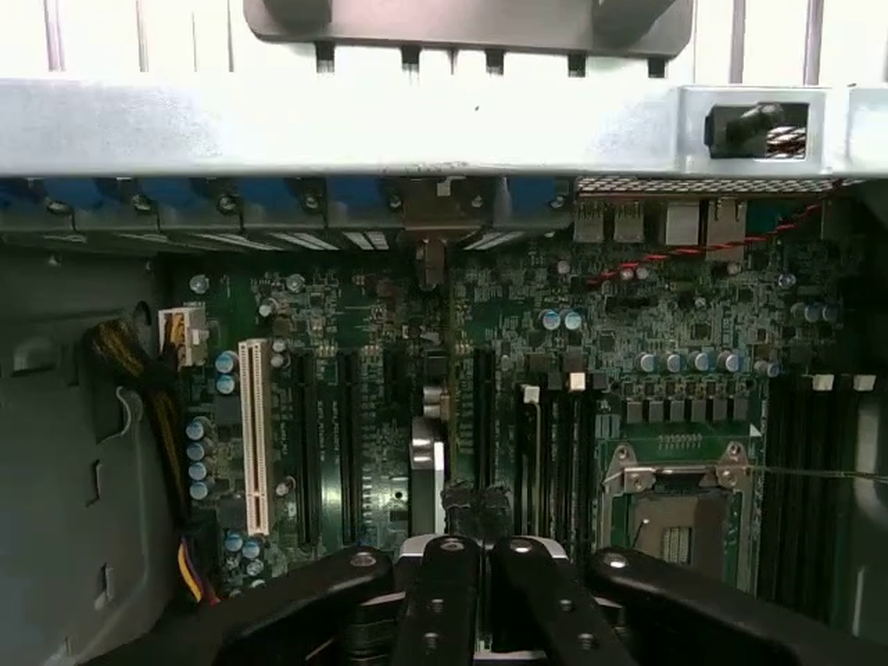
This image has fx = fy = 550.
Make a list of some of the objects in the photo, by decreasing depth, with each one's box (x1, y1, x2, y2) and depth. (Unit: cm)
1. black RAM slot: [777, 379, 813, 610]; 26.7 cm
2. black RAM slot: [796, 391, 834, 616]; 26.2 cm
3. black RAM slot: [758, 377, 792, 602]; 26.1 cm
4. black RAM slot: [554, 393, 577, 548]; 25.3 cm
5. black RAM slot: [473, 350, 497, 490]; 25.2 cm
6. black RAM slot: [576, 390, 597, 572]; 25.1 cm
7. green motherboard: [175, 233, 857, 595]; 24.6 cm
8. blue capacitor: [243, 538, 261, 559]; 24.5 cm
9. blue capacitor: [540, 309, 562, 332]; 24.5 cm
10. black RAM slot: [337, 351, 362, 545]; 24.4 cm
11. blue capacitor: [223, 531, 244, 552]; 24.4 cm
12. blue capacitor: [189, 481, 210, 501]; 24.0 cm
13. black RAM slot: [512, 384, 536, 534]; 23.9 cm
14. blue capacitor: [187, 462, 208, 481]; 23.9 cm
15. blue capacitor: [186, 440, 207, 462]; 23.8 cm
16. black RAM slot: [293, 352, 321, 545]; 23.8 cm
17. blue capacitor: [186, 416, 211, 441]; 23.8 cm
18. blue capacitor: [215, 375, 237, 395]; 23.6 cm
19. blue capacitor: [214, 351, 237, 375]; 23.5 cm
20. white PCI slot: [239, 339, 273, 536]; 23.2 cm

